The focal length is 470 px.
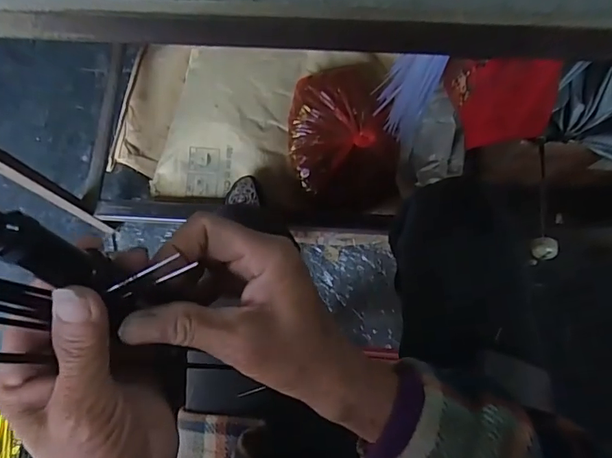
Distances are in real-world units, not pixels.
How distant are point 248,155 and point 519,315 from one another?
696 millimetres

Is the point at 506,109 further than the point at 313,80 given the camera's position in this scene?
No

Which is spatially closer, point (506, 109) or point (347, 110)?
point (506, 109)

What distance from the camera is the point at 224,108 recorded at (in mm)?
1027

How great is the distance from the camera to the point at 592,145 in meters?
0.898

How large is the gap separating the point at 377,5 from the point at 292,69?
0.795m

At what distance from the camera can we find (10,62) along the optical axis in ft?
4.052

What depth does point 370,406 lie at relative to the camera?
9.11 inches

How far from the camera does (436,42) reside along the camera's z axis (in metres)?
0.368

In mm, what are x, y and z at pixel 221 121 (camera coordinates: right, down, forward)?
(-182, -234, 1022)

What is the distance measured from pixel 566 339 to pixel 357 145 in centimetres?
65.8

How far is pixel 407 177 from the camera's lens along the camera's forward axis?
111.4cm

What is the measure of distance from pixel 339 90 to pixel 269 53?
0.626ft

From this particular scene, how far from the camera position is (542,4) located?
0.305 m

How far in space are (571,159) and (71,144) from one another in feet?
3.918

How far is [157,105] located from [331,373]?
3.525 feet

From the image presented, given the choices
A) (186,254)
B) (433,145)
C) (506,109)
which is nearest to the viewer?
(186,254)

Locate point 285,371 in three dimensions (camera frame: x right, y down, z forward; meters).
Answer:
(-0.009, 0.065, 0.214)

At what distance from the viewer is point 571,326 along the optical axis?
1077 millimetres

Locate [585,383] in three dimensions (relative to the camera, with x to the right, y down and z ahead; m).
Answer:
(0.612, 0.339, 1.032)

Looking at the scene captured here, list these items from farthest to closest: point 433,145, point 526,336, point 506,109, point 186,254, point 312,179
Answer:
point 433,145, point 312,179, point 506,109, point 526,336, point 186,254

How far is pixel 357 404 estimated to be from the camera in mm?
228

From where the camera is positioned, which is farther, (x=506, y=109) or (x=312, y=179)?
(x=312, y=179)
